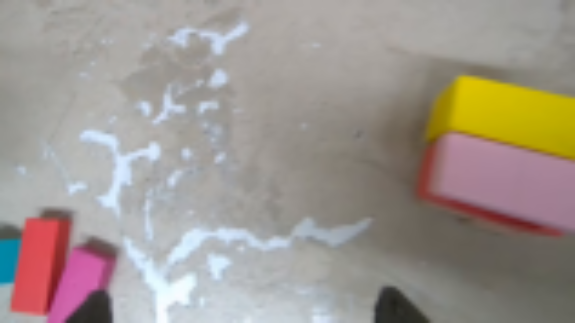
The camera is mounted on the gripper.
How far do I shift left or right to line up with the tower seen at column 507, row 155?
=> right: 0.127 metres
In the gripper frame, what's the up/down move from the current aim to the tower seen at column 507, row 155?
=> up: 0.003 metres
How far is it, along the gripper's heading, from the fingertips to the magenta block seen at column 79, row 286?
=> about 0.098 metres
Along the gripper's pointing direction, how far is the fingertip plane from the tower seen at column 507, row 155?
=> about 0.071 metres
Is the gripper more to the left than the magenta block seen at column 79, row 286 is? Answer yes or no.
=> no
